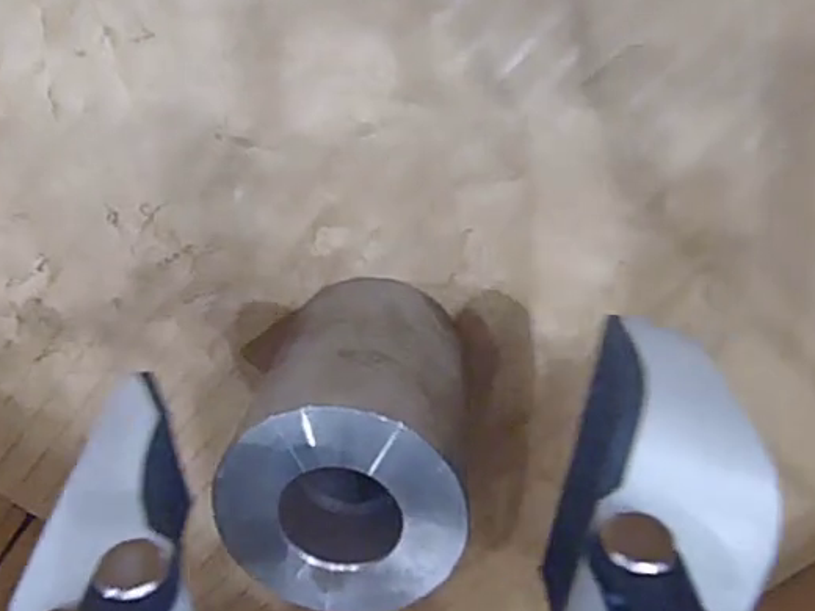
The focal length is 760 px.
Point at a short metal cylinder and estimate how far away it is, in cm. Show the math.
Location: (340, 503)
Opposite edges: (229, 447), (460, 447)
Apparent size = 460 - 229 = 231 px
Actual size ≈ 3.3 cm
Distance from the camera = focal length × actual size / apparent size = 760 × 3.3 / 231 = 10.9 cm
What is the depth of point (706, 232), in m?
0.144
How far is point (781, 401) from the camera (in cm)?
16.0
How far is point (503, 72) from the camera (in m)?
0.132
